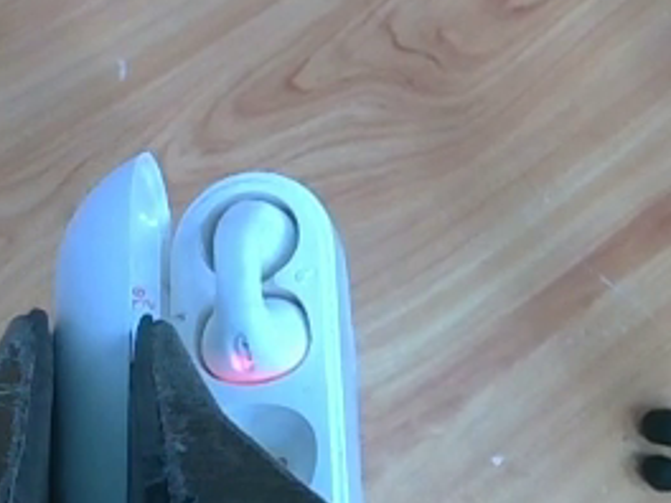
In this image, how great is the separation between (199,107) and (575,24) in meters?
0.140

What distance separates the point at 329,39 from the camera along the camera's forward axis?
379 mm

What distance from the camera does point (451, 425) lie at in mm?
370

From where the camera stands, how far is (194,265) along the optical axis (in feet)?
0.509

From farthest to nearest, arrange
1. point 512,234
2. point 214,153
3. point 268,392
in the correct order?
point 512,234 → point 214,153 → point 268,392

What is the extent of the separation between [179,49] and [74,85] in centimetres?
3.7

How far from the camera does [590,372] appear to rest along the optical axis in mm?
389

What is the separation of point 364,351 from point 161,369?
0.808 feet

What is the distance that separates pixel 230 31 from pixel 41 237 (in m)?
0.095

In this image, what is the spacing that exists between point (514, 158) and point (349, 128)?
59 mm

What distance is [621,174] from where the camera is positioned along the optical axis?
40.5cm

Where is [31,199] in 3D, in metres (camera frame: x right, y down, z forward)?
(-0.096, -0.016, 0.337)

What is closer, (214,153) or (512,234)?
(214,153)

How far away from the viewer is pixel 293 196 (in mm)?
161

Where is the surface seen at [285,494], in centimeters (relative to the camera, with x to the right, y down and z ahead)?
(-0.4, 2.0, 9.1)

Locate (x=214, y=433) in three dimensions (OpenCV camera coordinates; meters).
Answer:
(-0.012, 0.017, 0.103)

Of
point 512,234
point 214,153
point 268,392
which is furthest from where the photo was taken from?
point 512,234

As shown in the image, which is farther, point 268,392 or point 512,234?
point 512,234

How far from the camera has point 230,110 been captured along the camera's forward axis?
0.363 meters

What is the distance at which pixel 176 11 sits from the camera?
0.362 metres

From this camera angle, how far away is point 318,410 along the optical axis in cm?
15.0

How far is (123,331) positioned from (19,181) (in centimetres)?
21.6
